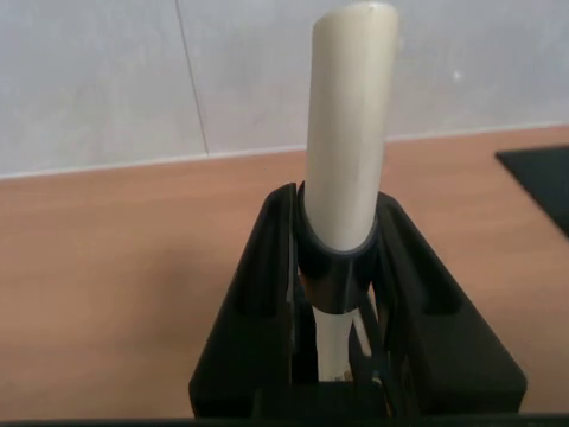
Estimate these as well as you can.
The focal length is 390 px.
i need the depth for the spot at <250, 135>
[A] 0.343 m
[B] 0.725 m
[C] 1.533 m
[B] 0.725 m

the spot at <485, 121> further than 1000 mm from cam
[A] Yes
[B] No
[B] No

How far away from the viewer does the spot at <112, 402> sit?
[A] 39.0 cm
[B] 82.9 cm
[A] 39.0 cm

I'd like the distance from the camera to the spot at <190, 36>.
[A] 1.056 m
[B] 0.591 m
[B] 0.591 m

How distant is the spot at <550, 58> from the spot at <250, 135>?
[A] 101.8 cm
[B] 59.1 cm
[B] 59.1 cm

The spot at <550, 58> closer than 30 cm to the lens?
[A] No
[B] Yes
[A] No

